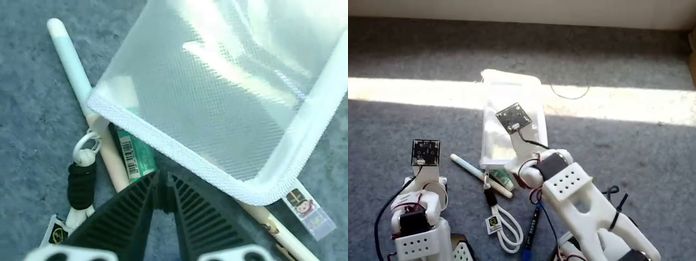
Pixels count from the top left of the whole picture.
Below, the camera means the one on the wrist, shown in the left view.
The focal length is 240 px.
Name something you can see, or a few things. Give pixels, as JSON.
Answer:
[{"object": "mesh pouch", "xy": [217, 97]}]

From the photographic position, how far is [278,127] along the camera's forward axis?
0.171m

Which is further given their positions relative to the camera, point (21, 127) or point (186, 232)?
point (21, 127)

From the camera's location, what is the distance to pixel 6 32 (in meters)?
0.177

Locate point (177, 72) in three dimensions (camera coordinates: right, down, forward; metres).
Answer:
(-0.002, -0.041, 0.172)

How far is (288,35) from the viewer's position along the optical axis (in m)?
0.171

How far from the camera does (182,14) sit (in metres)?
0.172

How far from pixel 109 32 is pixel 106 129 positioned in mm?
69

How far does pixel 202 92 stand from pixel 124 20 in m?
0.075

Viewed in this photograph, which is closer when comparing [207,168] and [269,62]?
[207,168]

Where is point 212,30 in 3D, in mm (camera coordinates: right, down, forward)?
(23, -70, 172)

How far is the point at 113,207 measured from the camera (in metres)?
0.096

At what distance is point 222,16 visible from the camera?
6.75 inches

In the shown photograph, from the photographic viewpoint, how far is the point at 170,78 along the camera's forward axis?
6.79 inches

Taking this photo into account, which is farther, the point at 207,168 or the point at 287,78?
the point at 287,78

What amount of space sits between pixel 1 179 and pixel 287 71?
219mm

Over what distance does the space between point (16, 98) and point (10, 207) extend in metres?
0.080

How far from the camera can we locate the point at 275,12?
0.559 ft
